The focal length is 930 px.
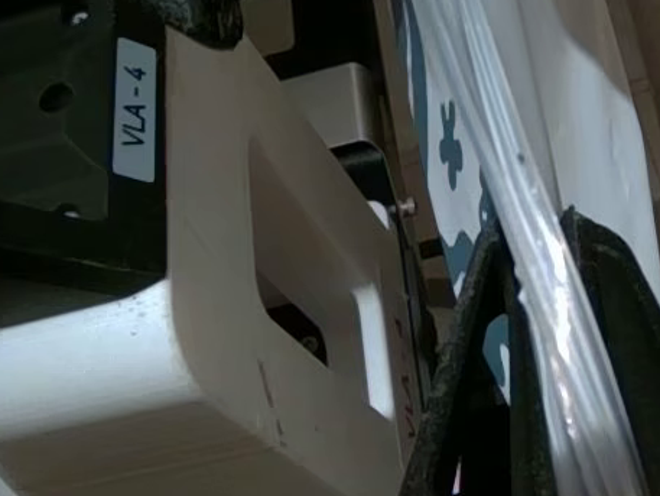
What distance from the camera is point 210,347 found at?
0.770ft

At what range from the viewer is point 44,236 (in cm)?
20.8

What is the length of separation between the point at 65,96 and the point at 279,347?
0.300ft

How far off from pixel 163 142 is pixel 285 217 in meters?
0.11

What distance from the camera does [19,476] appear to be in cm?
25.8

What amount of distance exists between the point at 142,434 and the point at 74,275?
0.05 metres

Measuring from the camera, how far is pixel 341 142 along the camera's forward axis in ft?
1.62

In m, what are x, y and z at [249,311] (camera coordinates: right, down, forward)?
(-0.021, 0.017, 0.263)

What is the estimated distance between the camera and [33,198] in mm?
226

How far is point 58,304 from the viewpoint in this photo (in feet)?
0.73

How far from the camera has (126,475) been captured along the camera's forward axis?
0.27 m

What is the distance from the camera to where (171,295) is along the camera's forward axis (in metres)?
0.22

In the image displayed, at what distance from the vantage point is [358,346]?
0.41 metres

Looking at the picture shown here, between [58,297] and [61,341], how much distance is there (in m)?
0.01

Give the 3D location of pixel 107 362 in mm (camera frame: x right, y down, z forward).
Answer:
(-50, 26, 223)

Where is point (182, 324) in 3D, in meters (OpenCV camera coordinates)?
(-0.033, 0.018, 0.224)
